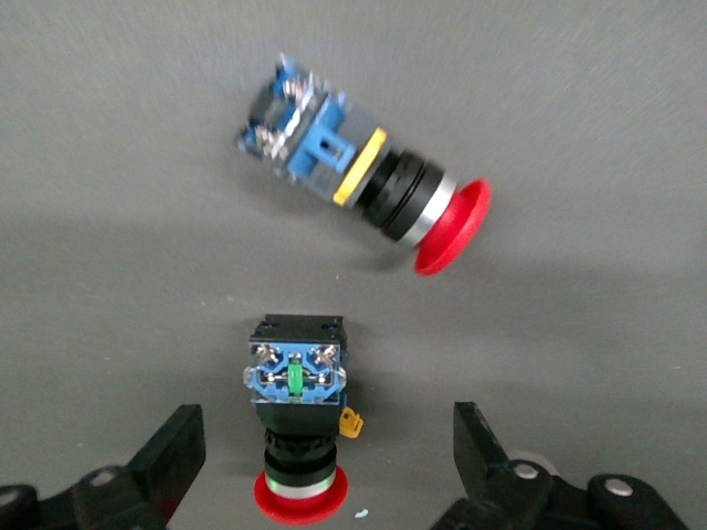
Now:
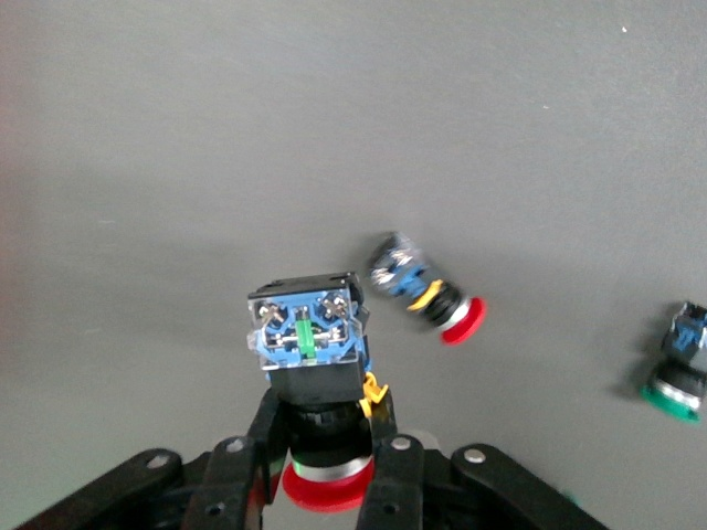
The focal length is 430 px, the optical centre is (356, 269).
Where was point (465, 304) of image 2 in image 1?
[443, 187]
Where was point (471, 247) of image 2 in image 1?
[445, 86]
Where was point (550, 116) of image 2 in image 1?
out of view
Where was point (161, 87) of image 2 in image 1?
out of view
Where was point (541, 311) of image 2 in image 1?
[594, 202]
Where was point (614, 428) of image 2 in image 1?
out of view
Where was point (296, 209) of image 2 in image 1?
[106, 47]
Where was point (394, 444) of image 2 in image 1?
on the gripper
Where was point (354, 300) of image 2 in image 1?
moved
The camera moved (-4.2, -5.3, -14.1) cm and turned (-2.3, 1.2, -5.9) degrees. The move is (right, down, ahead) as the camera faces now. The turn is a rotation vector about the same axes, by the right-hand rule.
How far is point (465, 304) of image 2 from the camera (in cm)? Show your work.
In image 1: (443, 187)
Lens distortion: small
With the camera's turn undone = (443, 187) rotated by (2.3, -1.2, 5.9) degrees = (443, 178)
Disparity in y = 178 - 304 = -126 px
Pixels from centre = 178 - 269 = -91 px
Depth = (focal length * move down - pixels from centre * move ahead) / disparity = (430 * (-5.3) - (-91) * (-14.1)) / (-126) = (-2279 - 1283.1) / (-126) = -3562.1 / (-126) = 28.3 cm
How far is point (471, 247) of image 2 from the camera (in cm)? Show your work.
In image 1: (445, 86)
Lens distortion: small
With the camera's turn undone = (445, 86) rotated by (2.3, -1.2, 5.9) degrees = (457, 76)
Disparity in y = 76 - 247 = -171 px
Pixels from centre = 76 - 269 = -193 px
Depth = (focal length * move down - pixels from centre * move ahead) / disparity = (430 * (-5.3) - (-193) * (-14.1)) / (-171) = (-2279 - 2721.3) / (-171) = -5000.3 / (-171) = 29.2 cm
